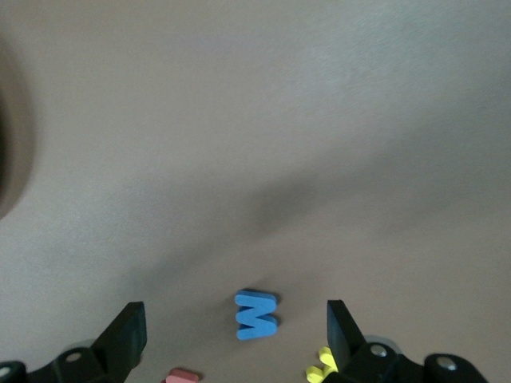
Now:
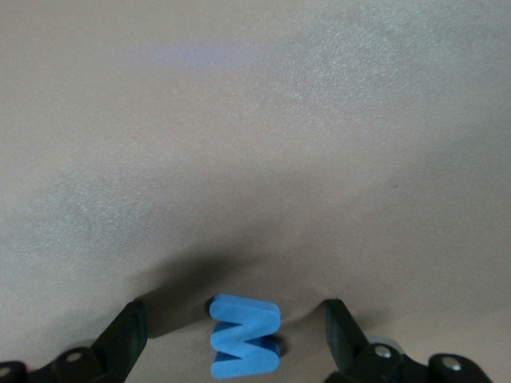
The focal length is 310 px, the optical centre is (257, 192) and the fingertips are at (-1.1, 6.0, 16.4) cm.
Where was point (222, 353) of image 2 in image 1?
[243, 325]
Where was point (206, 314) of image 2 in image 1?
[232, 301]
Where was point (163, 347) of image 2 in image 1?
[200, 317]
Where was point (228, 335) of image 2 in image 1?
[246, 314]
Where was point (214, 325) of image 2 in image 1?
[238, 308]
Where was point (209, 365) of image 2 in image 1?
[235, 331]
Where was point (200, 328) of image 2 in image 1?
[229, 308]
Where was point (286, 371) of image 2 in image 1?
[281, 335]
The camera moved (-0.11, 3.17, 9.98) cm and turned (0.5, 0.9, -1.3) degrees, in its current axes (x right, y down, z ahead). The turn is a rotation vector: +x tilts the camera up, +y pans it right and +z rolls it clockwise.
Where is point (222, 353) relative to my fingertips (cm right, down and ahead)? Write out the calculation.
Same point in image 1: (243, 325)
Lens distortion: small
With the camera's turn undone = (243, 325) rotated by (-0.5, -0.9, 1.3) degrees = (235, 328)
Shift in y = 328 - 353 = -25 px
Pixels from centre = 328 - 192 = 136 px
Depth = (focal length * move down - pixels from centre * move ahead) / shift = (310 * 3.17 - 136 * 9.98) / (-25) = (982.7 - 1357.28) / (-25) = -374.58 / (-25) = 15.0 cm
Right of the camera = (x - centre x) * depth / focal length = (222 - 257) * 15.0 / 310 = -1.7 cm
Down from the camera = (y - centre y) * depth / focal length = (353 - 192) * 15.0 / 310 = 7.8 cm
Offset = (right, down, depth) - fingertips = (-1.7, 7.8, 15.0) - (-1.1, 6.0, 16.4) = (-0.6, 1.8, -1.4) cm
Is that point where the fingertips would close? maybe
